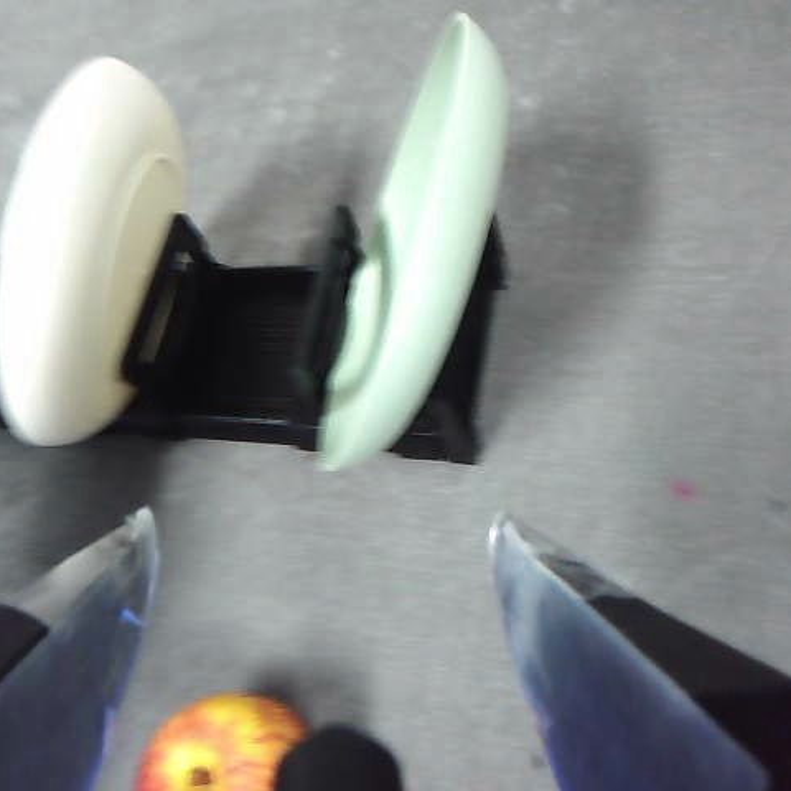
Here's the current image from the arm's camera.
left/right + up/down from the tool axis to the apple at (218, 742)
A rough figure will do.
Move 0.04 m to the left and 0.16 m down.
Is the rack at (239, 355) positioned less than 0.2 m from the arm's fingertips? Answer yes or no.
No.
